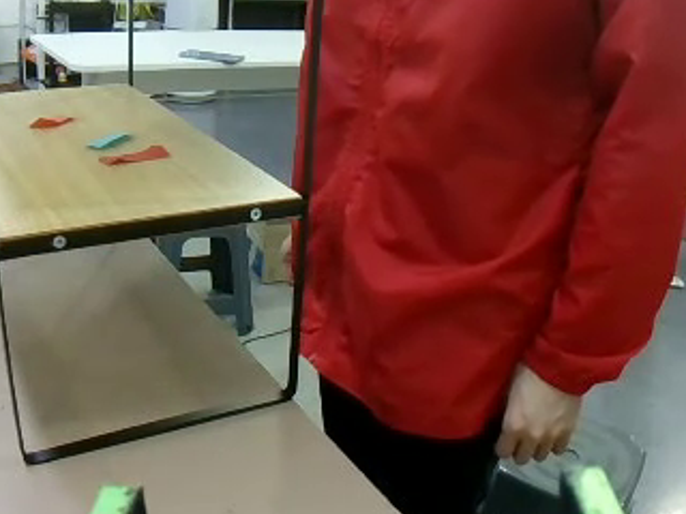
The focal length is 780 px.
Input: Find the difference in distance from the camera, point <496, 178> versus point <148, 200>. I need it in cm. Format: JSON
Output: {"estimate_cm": 8.7}
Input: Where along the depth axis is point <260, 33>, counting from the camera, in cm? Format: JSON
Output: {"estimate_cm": 255.3}
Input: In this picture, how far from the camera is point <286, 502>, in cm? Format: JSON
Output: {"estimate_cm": 47.2}
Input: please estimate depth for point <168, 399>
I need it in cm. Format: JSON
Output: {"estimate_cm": 56.4}
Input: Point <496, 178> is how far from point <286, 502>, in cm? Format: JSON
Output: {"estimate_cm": 28.1}
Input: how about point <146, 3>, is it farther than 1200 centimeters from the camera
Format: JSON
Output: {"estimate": false}
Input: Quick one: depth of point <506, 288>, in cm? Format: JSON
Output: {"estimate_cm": 58.8}
